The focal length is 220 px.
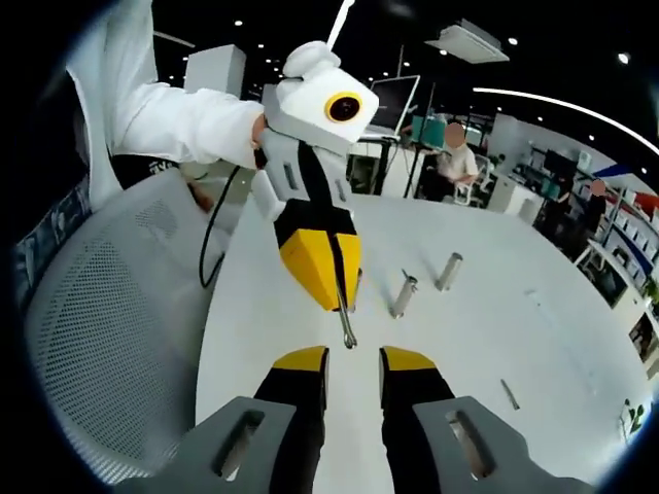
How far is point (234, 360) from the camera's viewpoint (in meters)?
0.188

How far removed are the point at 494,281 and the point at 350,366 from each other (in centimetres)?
34.0

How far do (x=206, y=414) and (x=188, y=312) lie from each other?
0.461ft

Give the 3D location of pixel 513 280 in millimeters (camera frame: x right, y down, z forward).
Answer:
(376, 62, 372)

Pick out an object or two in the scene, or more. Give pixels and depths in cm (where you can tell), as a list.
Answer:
- thin cotter pin (348, 332)
- mesh chair (113, 309)
- upright metal pin (448, 273): 30.5 cm
- loose cotter pin (509, 394)

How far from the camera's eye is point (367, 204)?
1.854 feet

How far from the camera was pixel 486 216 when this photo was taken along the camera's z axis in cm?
68.6

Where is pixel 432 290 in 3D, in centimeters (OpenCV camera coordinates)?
(14.3, 6.0, 32.0)

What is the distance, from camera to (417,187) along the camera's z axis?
2200 millimetres

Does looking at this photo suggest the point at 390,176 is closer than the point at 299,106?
No

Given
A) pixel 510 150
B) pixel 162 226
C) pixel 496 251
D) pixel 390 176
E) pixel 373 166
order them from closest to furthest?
pixel 162 226, pixel 496 251, pixel 390 176, pixel 373 166, pixel 510 150

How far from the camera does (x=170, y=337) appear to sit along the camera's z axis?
184 millimetres

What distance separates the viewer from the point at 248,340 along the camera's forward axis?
0.698 ft

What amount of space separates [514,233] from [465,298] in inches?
21.43

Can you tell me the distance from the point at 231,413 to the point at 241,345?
0.581 feet

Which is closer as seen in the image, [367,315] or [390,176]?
[367,315]

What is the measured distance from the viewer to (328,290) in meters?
0.117

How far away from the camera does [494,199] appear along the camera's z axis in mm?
2770
